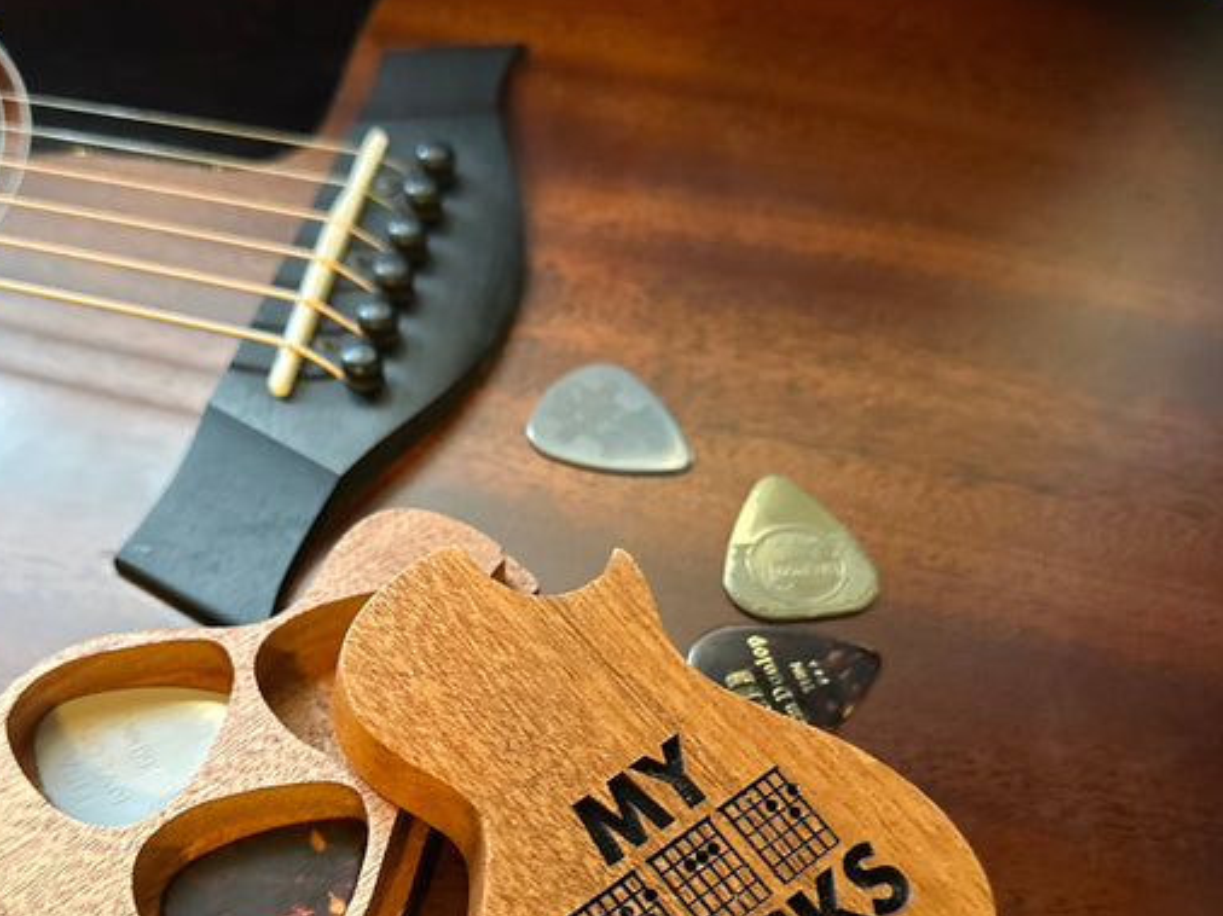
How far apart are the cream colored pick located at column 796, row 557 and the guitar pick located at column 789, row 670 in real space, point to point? 2.3 centimetres
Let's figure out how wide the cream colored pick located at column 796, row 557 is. 2.7 centimetres
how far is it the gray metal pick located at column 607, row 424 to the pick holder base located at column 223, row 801 10.3 centimetres
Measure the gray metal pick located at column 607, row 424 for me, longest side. 2.8 centimetres
